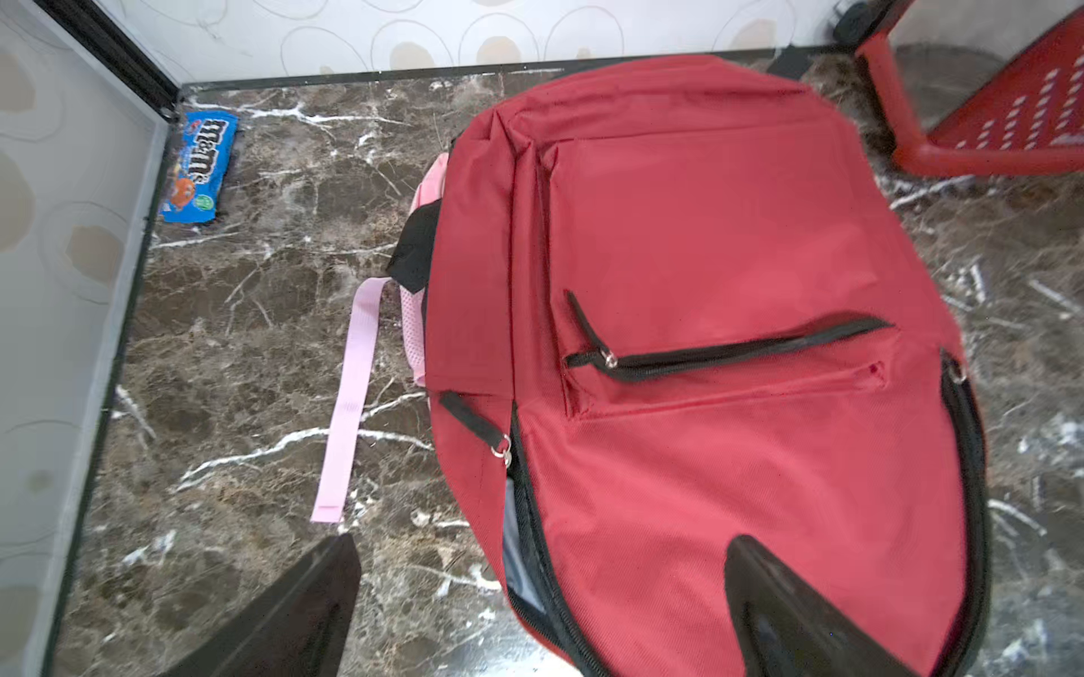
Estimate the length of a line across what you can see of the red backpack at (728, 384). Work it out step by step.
Real size ≈ 36.9 cm
Edge pixels: (439, 460), (955, 326)
Size in pixels = sqrt((955 - 439)^2 + (460 - 326)^2) = 533 px
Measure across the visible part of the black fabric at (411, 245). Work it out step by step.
Real size ≈ 6.0 cm
Edge pixels: (405, 287), (418, 206)
Size in pixels = sqrt((418 - 405)^2 + (287 - 206)^2) = 82 px
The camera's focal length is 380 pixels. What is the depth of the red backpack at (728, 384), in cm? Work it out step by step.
Distance = focal length * real size / size in pixels = 380 * 36.9 / 533 = 26.3 cm
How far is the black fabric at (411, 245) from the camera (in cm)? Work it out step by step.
Distance = focal length * real size / size in pixels = 380 * 6.0 / 82 = 27.8 cm
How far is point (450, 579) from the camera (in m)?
0.32
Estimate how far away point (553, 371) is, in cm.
24.6
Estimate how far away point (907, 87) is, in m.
0.41
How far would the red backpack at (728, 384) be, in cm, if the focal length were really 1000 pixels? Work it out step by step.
Distance = focal length * real size / size in pixels = 1000 * 36.9 / 533 = 69.2 cm
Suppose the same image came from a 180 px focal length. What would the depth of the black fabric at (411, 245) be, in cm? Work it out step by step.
Distance = focal length * real size / size in pixels = 180 * 6.0 / 82 = 13.2 cm
